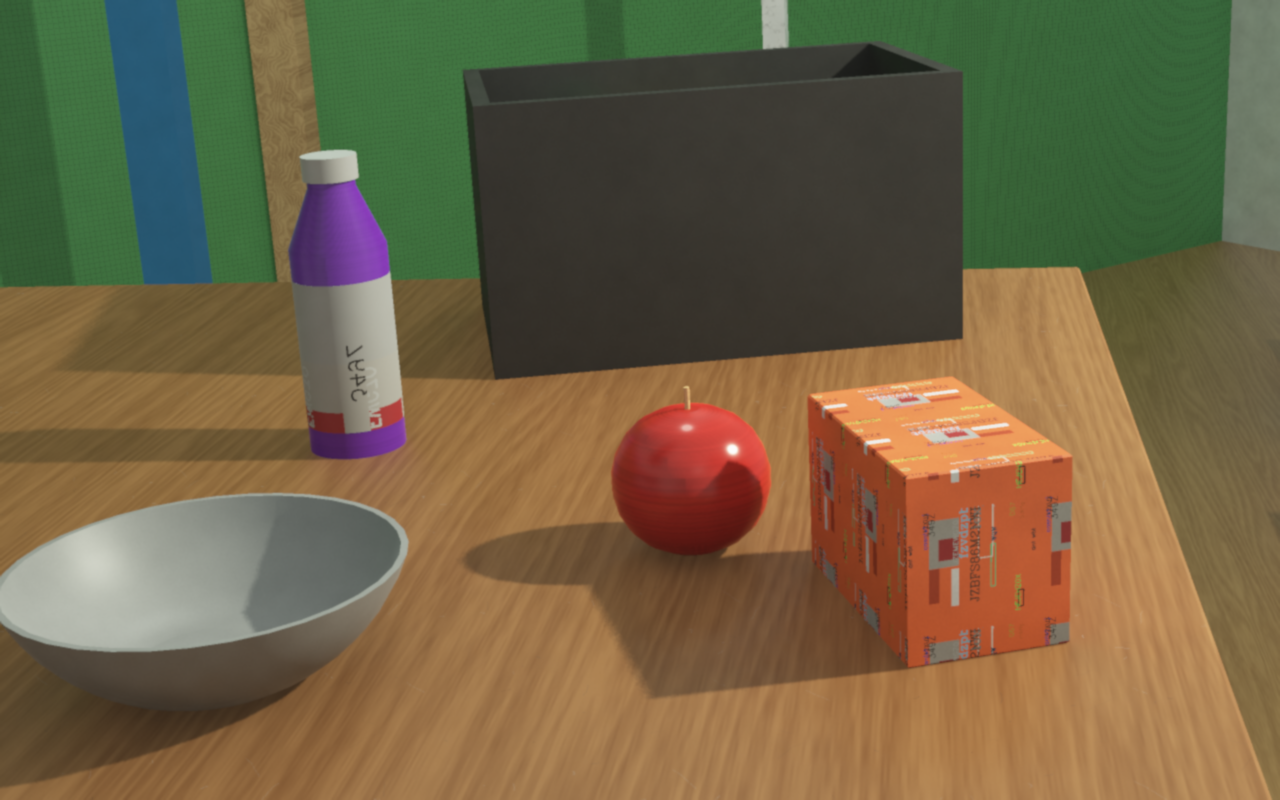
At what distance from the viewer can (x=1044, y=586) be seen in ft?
2.279

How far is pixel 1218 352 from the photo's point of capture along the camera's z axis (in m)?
4.130

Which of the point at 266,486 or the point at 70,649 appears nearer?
the point at 70,649

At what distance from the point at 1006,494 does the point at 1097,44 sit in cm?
435.2

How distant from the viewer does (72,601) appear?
2.423 ft

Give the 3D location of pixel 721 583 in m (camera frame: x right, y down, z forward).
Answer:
(0.036, 0.081, 0.781)

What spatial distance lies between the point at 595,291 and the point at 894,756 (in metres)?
0.524

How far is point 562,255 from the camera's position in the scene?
109.0 cm

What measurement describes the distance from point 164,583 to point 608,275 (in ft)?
1.339

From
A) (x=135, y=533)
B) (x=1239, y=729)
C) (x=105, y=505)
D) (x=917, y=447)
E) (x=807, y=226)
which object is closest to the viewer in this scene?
(x=1239, y=729)

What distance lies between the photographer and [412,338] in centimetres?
121.5

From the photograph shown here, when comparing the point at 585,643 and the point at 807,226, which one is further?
the point at 807,226

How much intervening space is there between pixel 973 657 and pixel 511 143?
49.4 cm

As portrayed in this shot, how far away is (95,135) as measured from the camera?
3399mm

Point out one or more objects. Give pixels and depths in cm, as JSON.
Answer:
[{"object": "box", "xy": [941, 519], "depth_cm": 67.6}]

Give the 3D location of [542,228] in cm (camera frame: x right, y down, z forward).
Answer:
(-5.9, -10.5, 108.3)

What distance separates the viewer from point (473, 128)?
3.566 feet

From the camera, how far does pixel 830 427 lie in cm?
74.9
